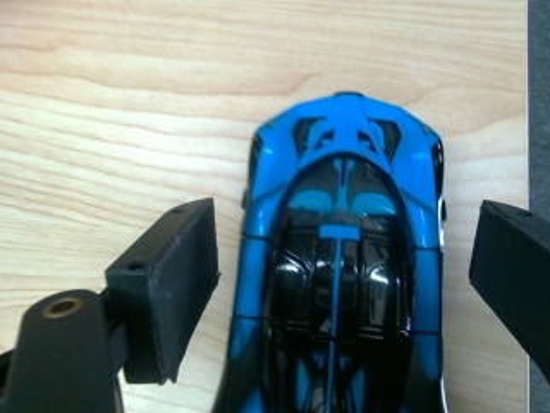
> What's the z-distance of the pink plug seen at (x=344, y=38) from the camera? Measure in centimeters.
I can't tell, because I don't see any pink plug.
